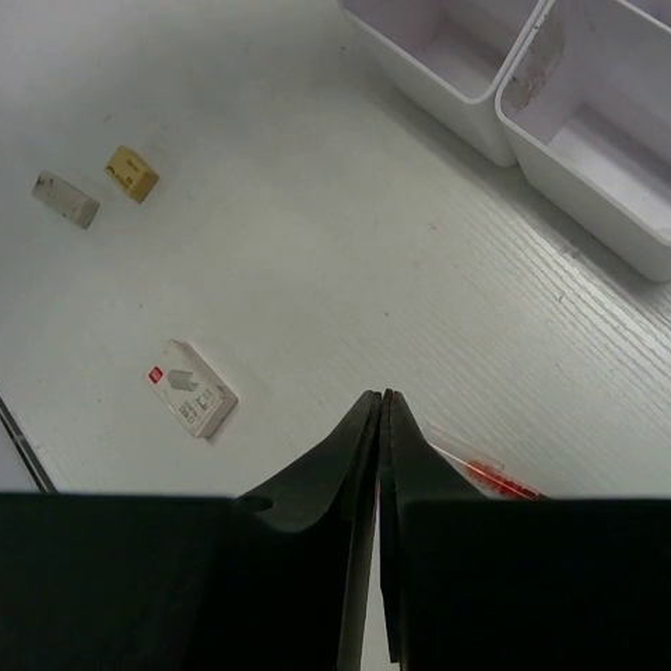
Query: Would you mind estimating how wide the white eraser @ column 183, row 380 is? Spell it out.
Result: Three centimetres.
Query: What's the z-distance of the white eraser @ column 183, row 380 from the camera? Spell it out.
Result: Thirty-two centimetres.
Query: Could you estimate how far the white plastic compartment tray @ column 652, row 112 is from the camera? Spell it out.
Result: Twenty-three centimetres.
